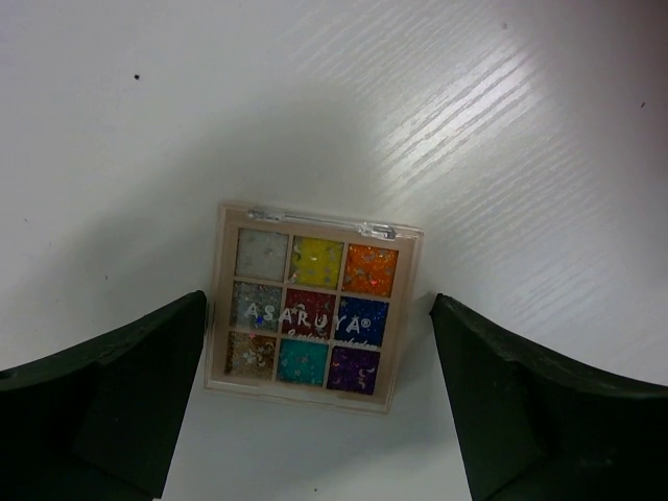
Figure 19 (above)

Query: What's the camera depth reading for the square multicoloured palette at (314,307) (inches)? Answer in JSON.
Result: {"value_in": 5.8}
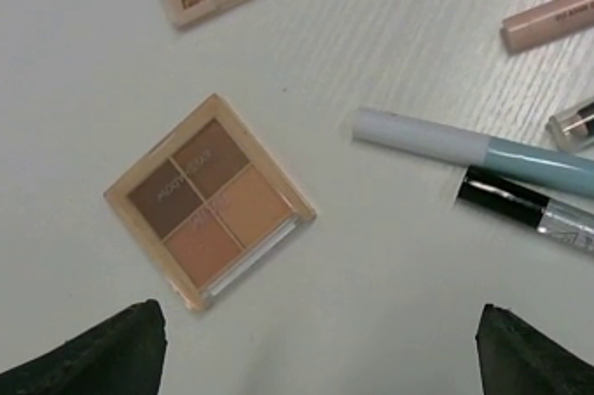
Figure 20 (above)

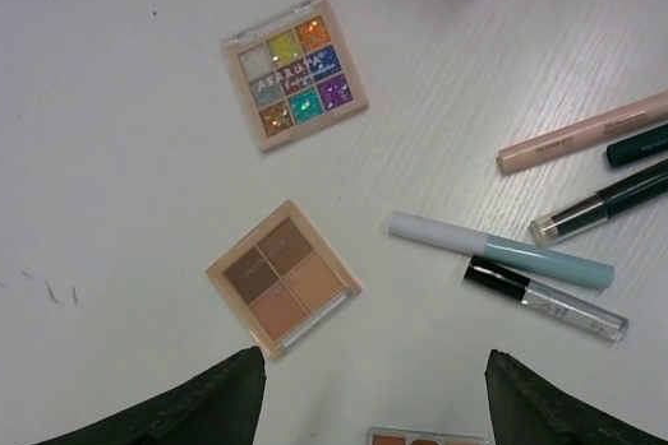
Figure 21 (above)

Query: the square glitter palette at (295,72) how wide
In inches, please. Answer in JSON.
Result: {"value_in": 2.8}
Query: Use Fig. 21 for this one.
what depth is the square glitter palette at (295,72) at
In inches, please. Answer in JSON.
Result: {"value_in": 11.6}
